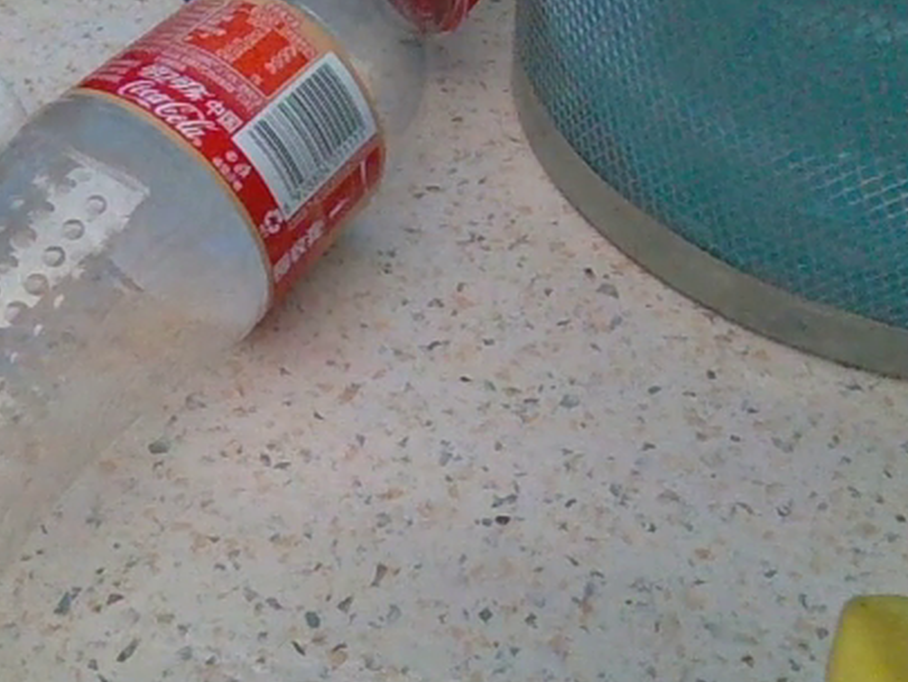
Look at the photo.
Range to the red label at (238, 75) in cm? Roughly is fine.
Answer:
17
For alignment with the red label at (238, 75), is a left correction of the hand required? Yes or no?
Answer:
yes
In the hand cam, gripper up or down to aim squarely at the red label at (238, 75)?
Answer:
up
